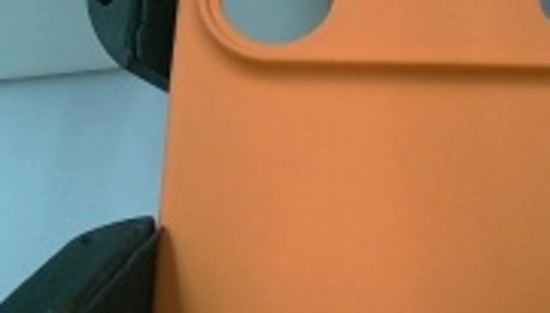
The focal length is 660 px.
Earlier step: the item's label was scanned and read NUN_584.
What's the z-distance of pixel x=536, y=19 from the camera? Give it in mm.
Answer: It's roughly 91 millimetres from the lens.
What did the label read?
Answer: NUN_584
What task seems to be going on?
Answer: Gripping or moving a flat orange object
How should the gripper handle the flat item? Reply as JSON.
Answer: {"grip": "hold by the edge", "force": "gentle but firm", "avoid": "bending or twisting it"}
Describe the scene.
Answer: A flat orange panel with a raised rim and a rounded cutout fills most of the close-up view. Two dark gripper fingers are at its left side, with a pale bluish-grey surface behind them.
